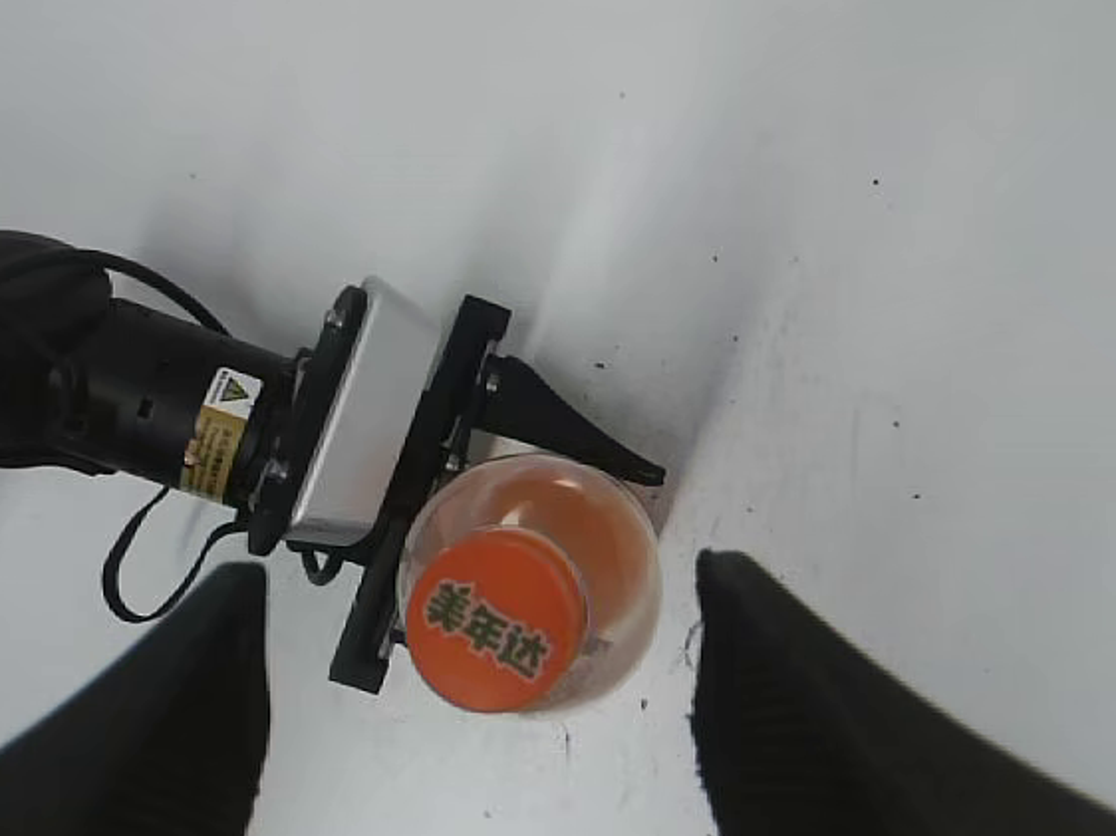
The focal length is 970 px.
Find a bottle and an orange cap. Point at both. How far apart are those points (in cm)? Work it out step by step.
Bottle: at (529, 568), depth ~ 17.0 cm
Orange cap: at (497, 616), depth ~ 16.9 cm
Difference in the image plane ~ 1.0 cm
Depth difference = 17.0 - 16.9 = 0.1 cm
Distance = sqrt(difference in the image plane**2 + depth difference**2) = sqrt(1.0**2 + 0.1**2) = 1.0 cm
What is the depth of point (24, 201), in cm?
44.5
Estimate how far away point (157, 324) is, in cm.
32.4
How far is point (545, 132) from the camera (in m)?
0.41
